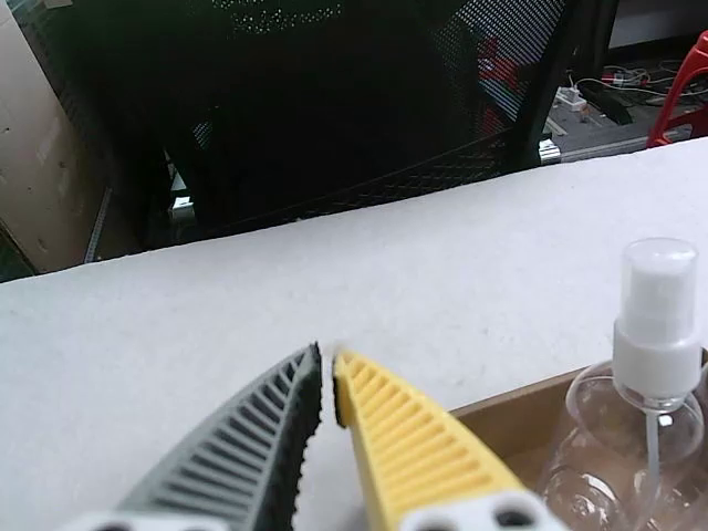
Prompt: Between the spot at (134, 96) and the spot at (306, 205), which is at greater depth?
Response: That would be the spot at (306, 205).

Prompt: How far does the camera sit from the spot at (424, 279)? Report lengths in cm.
Response: It's roughly 37.8 centimeters from the lens.

Prompt: Is the spot at (61, 207) further away from the camera than the spot at (547, 334)? Yes or no?
Response: yes

Prompt: Which is further into the scene, the spot at (228, 339) or the spot at (224, 232)?
Response: The spot at (224, 232), I'd say.

